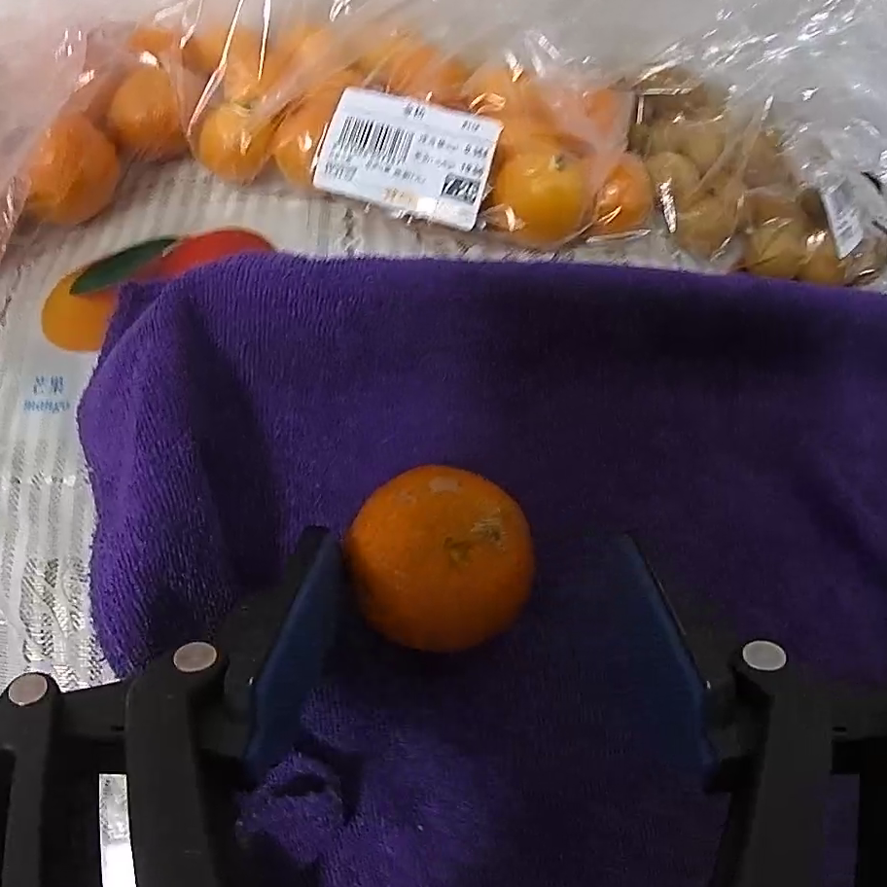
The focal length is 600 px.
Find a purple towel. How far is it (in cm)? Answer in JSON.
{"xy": [464, 816], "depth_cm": 11.4}
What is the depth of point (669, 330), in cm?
16.8
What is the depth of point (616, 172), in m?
0.198
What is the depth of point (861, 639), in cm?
15.0
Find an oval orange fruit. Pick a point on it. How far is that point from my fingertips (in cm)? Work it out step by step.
Where the fingertips would meet: at (478, 542), depth ≈ 13.1 cm
Oval orange fruit: at (442, 565), depth ≈ 11.6 cm
Ahead = object depth − fingertip depth = 11.6 − 13.1 = -1.5 cm
Right of the fingertips ≈ -0.7 cm
Down from the fingertips ≈ 0.1 cm
Distance = √(ahead² + right² + down²) = √((-1.5)² + (-0.7)² + 0.1²) = 1.7 cm
